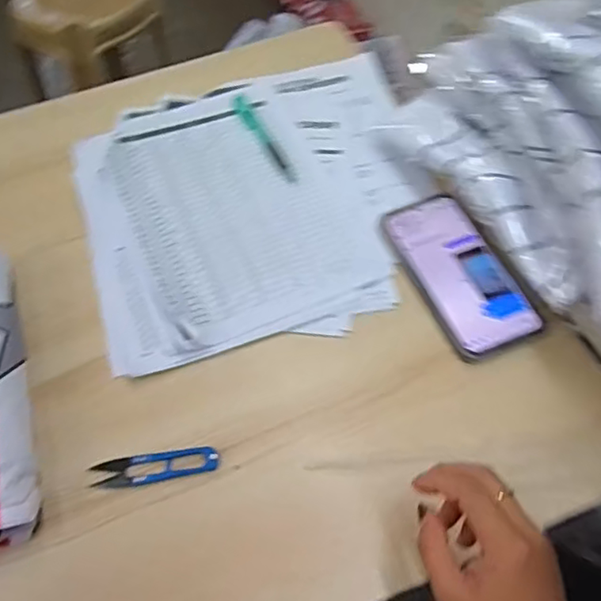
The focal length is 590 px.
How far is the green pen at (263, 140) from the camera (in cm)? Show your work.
Edge pixels: (234, 96), (295, 178)
True size across the line of sight ≈ 11.1 cm
Size in the image = √((295 − 234)² + (178 − 96)²) = 102 px
Depth = focal length × true size / size in the image = 590 × 11.1 / 102 = 64.2 cm
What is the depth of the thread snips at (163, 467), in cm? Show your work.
Edge pixels: (91, 472), (219, 452)
True size across the line of sight ≈ 10.4 cm
Size in the image = √((219 − 91)² + (472 − 452)²) = 130 px
Depth = focal length × true size / size in the image = 590 × 10.4 / 130 = 47.2 cm
